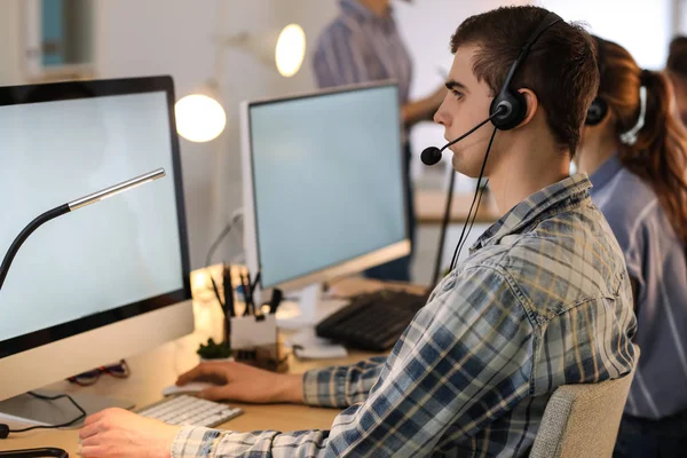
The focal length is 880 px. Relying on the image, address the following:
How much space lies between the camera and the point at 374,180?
6.54 ft

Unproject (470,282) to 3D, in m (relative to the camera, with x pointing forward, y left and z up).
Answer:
(0.98, -0.14, -0.06)

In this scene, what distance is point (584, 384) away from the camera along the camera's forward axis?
3.29 feet

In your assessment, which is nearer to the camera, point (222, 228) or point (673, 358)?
point (673, 358)

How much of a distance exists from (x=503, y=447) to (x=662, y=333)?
87 cm

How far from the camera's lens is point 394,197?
6.77 feet

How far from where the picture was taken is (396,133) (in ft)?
6.75

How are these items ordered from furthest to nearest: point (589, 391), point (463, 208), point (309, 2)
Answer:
point (309, 2) > point (463, 208) > point (589, 391)

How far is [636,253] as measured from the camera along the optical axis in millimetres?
1730

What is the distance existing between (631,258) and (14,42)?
8.16 ft

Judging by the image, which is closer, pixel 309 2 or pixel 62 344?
pixel 62 344

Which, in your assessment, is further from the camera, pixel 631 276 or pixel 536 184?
pixel 631 276

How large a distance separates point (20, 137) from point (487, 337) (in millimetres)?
704

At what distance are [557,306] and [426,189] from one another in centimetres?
336

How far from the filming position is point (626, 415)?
1.75 m

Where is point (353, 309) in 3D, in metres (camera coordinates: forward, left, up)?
(1.85, -0.02, -0.17)

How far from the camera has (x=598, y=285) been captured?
1047 millimetres

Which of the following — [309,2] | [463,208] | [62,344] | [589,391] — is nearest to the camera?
[589,391]

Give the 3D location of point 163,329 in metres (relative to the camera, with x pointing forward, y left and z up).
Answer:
(1.46, 0.30, -0.17)

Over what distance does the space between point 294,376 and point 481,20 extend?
651 mm

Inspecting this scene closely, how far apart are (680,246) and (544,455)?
3.20ft

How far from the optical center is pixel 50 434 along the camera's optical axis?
4.19 feet

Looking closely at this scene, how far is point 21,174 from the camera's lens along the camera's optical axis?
1226mm
